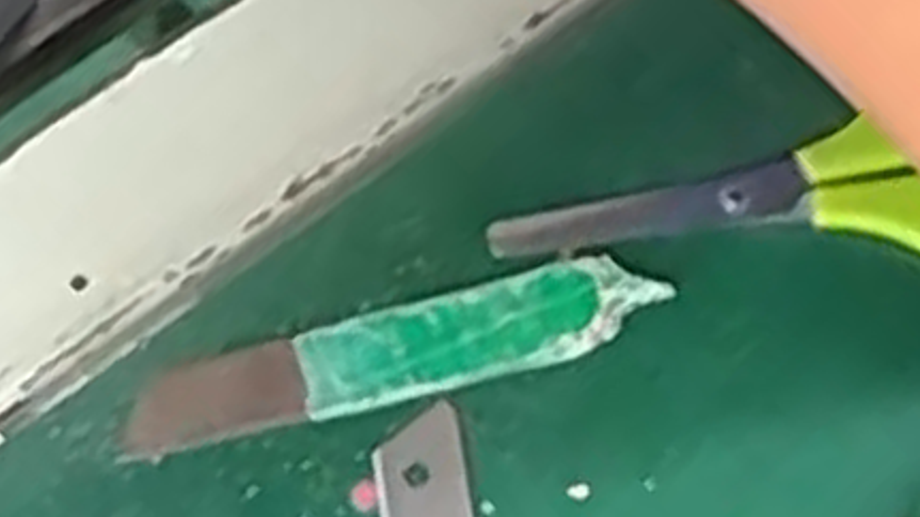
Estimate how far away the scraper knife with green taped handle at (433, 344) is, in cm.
33.0
